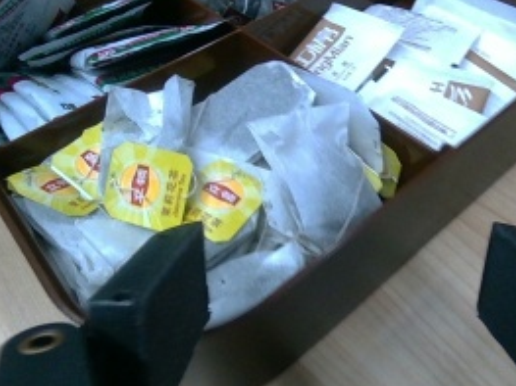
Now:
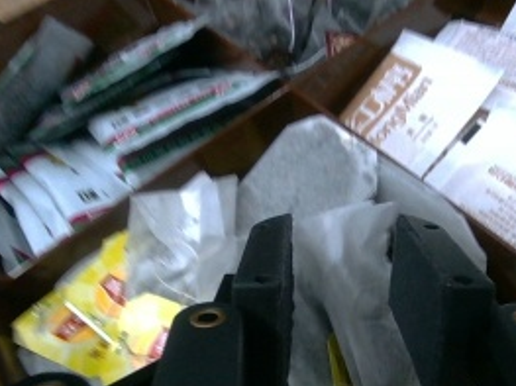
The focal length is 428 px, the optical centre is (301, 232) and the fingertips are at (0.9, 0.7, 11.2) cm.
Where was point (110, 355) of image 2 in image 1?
[85, 205]
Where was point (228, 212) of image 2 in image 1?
[186, 106]
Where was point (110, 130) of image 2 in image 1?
[92, 51]
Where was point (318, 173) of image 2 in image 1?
[268, 98]
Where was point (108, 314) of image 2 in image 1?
[86, 177]
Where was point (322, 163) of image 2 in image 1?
[274, 92]
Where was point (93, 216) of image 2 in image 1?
[75, 109]
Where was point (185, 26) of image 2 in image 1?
out of view
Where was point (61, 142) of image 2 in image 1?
[45, 74]
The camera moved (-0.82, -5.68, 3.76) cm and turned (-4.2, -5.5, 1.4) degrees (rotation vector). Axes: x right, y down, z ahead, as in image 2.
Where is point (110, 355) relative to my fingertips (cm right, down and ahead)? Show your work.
Same point in image 1: (85, 205)
Lens distortion: small
Corrected for the turn = (85, 205) rotated by (4.2, 5.5, -1.4) degrees = (132, 180)
Disparity in y = 180 - 355 = -175 px
Pixels from centre = 180 - 232 = -52 px
Depth = (focal length * move down - pixels from centre * move ahead) / disparity = (428 * (-5.68) - (-52) * 3.76) / (-175) = (-2431.04 - (-195.52)) / (-175) = -2235.52 / (-175) = 12.8 cm
Right of the camera = (x - centre x) * depth / focal length = (110 - 301) * 12.8 / 428 = -5.7 cm
Down from the camera = (y - centre y) * depth / focal length = (355 - 232) * 12.8 / 428 = 3.7 cm
From the fingertips = (right, down, depth) - fingertips = (-5.7, 3.7, 12.8) - (0.9, 0.7, 11.2) = (-6.6, 3.0, 1.6) cm
Between the fingers? no
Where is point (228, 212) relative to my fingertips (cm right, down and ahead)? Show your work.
Same point in image 1: (186, 106)
Lens distortion: small
Corrected for the turn = (186, 106) rotated by (4.2, 5.5, -1.4) degrees = (223, 77)
Disparity in y = 77 - 212 = -135 px
Pixels from centre = 77 - 232 = -155 px
Depth = (focal length * move down - pixels from centre * move ahead) / disparity = (428 * (-5.68) - (-155) * 3.76) / (-135) = (-2431.04 - (-582.8)) / (-135) = -1848.24 / (-135) = 13.7 cm
Right of the camera = (x - centre x) * depth / focal length = (228 - 301) * 13.7 / 428 = -2.3 cm
Down from the camera = (y - centre y) * depth / focal length = (212 - 232) * 13.7 / 428 = -0.6 cm
From the fingertips = (right, down, depth) - fingertips = (-2.3, -0.6, 13.7) - (0.9, 0.7, 11.2) = (-3.2, -1.3, 2.5) cm
Between the fingers? no
